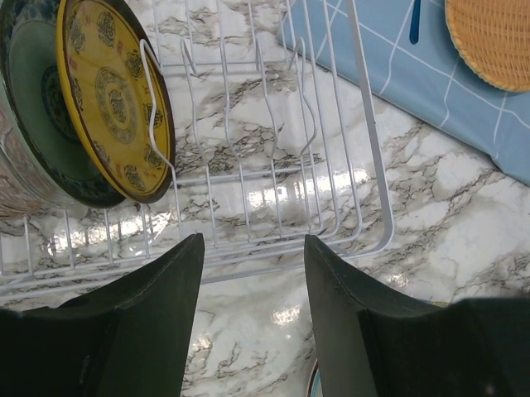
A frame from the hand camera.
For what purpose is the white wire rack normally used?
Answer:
Holding and drying dishes
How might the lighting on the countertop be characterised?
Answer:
The lighting is somewhat dim overall, with several bright reflections on the glossy surface.
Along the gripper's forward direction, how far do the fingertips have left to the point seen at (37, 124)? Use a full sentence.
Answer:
For the fingertips to be even with the point seen at (37, 124), the arm must advance 3.0 in.
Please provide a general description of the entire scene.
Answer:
A white wire rack stands on a marble-patterned surface, with several plates, including a yellow patterned one and a dark green one, upright at its left side. A blue cloth with pale lines lies at the upper right, with part of a round woven item resting on it. Two black gripper fingers extend into view from the lower edge.
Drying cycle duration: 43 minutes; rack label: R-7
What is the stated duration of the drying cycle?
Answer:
43 minutes
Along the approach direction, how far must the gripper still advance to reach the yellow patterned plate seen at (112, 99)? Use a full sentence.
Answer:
For the fingertips to be even with the yellow patterned plate seen at (112, 99), the arm must advance 4.8 in.
